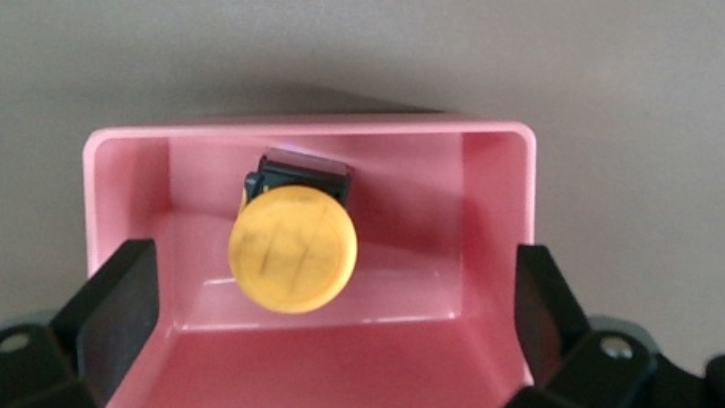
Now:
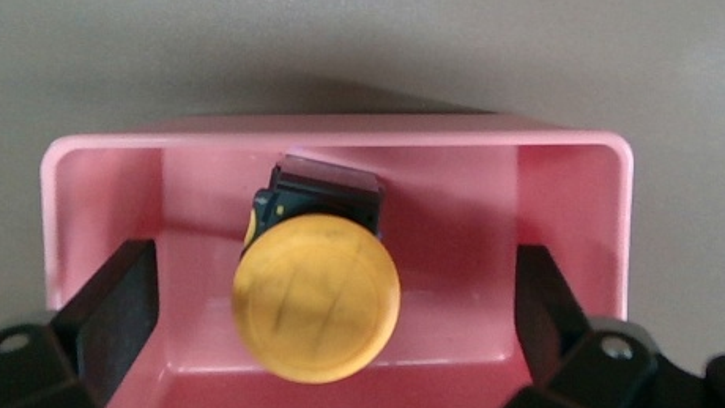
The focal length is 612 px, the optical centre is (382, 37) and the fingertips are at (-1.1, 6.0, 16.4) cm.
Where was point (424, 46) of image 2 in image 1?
[385, 57]
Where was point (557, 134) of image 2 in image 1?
[481, 124]
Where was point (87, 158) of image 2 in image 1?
[116, 146]
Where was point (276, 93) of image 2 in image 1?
[263, 98]
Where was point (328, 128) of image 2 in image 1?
[305, 122]
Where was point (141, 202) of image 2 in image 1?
[153, 184]
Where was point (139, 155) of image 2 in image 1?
[153, 145]
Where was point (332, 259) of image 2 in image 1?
[304, 217]
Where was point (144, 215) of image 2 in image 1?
[155, 196]
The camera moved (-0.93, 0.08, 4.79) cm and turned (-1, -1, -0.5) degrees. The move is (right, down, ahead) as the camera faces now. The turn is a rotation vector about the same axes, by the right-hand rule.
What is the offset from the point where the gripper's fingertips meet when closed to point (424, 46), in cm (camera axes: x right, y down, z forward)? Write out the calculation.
Same point in image 1: (385, 57)
Lens distortion: small
Corrected for the turn = (385, 57) rotated by (1, 1, 0.5) degrees = (396, 46)
Shift in x = 396 - 424 = -28 px
Pixels from centre = 396 - 382 = 14 px
Depth = (focal length · move right - pixels from centre · move ahead) / shift = (612 · (-0.93) - 14 · 4.79) / (-28) = (-569.16 - 67.06) / (-28) = -636.22 / (-28) = 22.7 cm
Right of the camera = (x - centre x) · depth / focal length = (424 - 382) · 22.7 / 612 = 1.6 cm
Down from the camera = (y - centre y) · depth / focal length = (46 - 37) · 22.7 / 612 = 0.3 cm
Offset = (right, down, depth) - fingertips = (1.6, 0.3, 22.7) - (-1.1, 6.0, 16.4) = (2.7, -5.7, 6.3) cm
Would closing now pinch that exact spot? no
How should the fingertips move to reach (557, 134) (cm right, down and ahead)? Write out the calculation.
Same point in image 1: (481, 124)
Lens distortion: small
Corrected for the turn = (481, 124) rotated by (1, 1, 0.5) degrees = (491, 114)
Shift in x = 491 - 557 = -66 px
Pixels from centre = 491 - 382 = 109 px
Depth = (focal length · move right - pixels from centre · move ahead) / shift = (612 · (-0.93) - 109 · 4.79) / (-66) = (-569.16 - 522.11) / (-66) = -1091.27 / (-66) = 16.5 cm
Right of the camera = (x - centre x) · depth / focal length = (557 - 382) · 16.5 / 612 = 4.7 cm
Down from the camera = (y - centre y) · depth / focal length = (134 - 37) · 16.5 / 612 = 2.6 cm
Offset = (right, down, depth) - fingertips = (4.7, 2.6, 16.5) - (-1.1, 6.0, 16.4) = (5.8, -3.4, 0.1) cm
Would closing now pinch that exact spot? no
